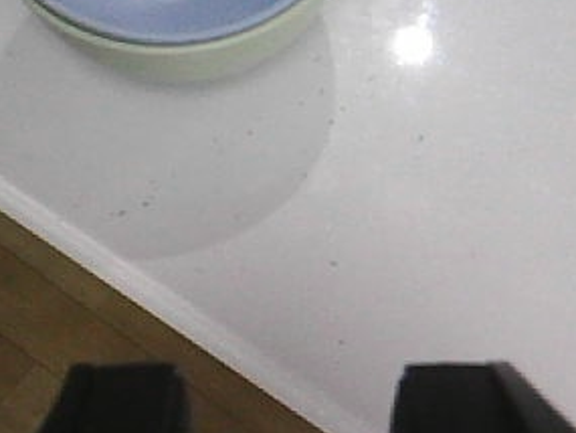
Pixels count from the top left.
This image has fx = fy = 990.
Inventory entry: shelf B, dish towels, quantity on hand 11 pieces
Prompt: What is the depth value of the green bowl located at (215, 57)? Tell me briefly.
Response: Somewhere near 0.338 meters.

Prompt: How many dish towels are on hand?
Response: There are 11 dish towels on hand.

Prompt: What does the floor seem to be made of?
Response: Wood or wood-look planks

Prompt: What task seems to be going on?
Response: Possibly handling tableware

Prompt: in the picture how much farther away the spot at pixel (45, 391) is than the spot at pixel (516, 405)
Tell me briefly.
Response: 1.010 meters more distance.

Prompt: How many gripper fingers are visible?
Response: Two

Prompt: From this vantage point, how far off is the spot at pixel (27, 393)? Tell me briefly.
Response: The camera is 1.109 meters from the spot at pixel (27, 393).

